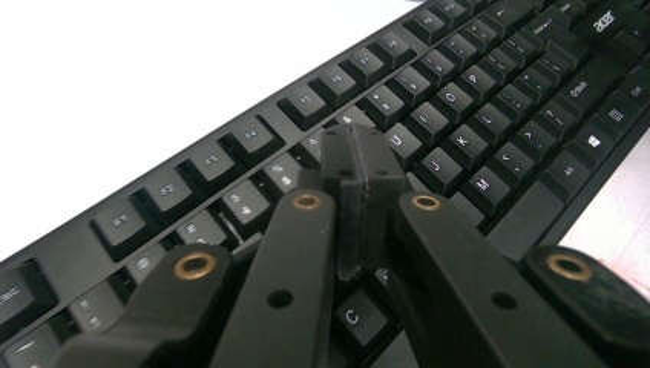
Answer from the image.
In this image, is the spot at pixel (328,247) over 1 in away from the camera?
yes

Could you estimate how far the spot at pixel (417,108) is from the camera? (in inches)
5.9 in

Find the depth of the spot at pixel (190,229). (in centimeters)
11.6 cm

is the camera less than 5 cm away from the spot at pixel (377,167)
no

